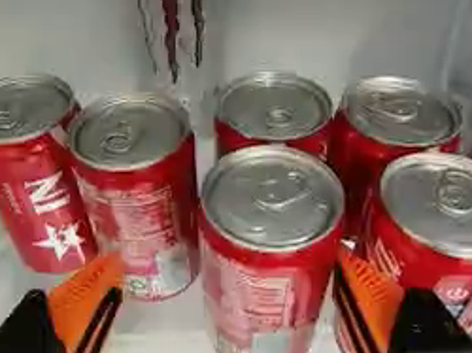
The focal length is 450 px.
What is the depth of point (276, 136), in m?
0.198
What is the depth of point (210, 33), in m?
0.299
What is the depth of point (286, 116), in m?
0.208
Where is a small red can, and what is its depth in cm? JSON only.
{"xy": [133, 138], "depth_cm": 20.0}
